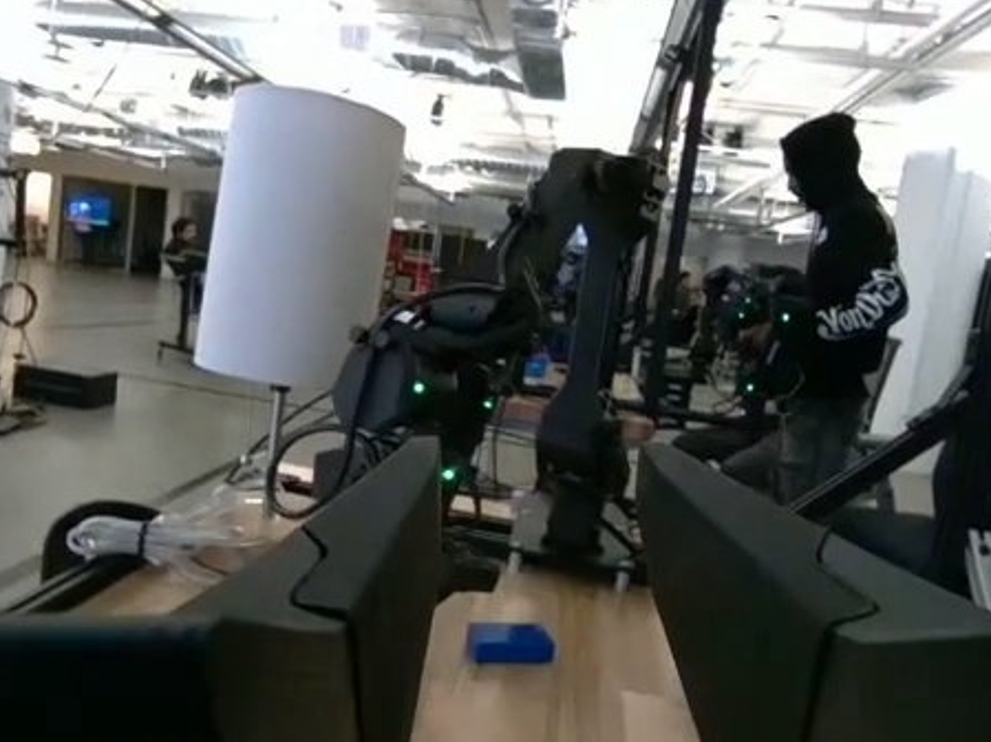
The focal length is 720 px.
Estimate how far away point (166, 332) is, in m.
5.42
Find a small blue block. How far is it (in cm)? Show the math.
Position in the image: (502, 643)
Edge pixels: (466, 643), (552, 643)
Span in the image = 552 - 466 = 86 px
Physical span ~ 6.5 cm
Depth = focal length * physical span / span in the image = 720 * 6.5 / 86 = 54.4 cm
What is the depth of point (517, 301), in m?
0.53
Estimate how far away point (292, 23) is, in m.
4.66
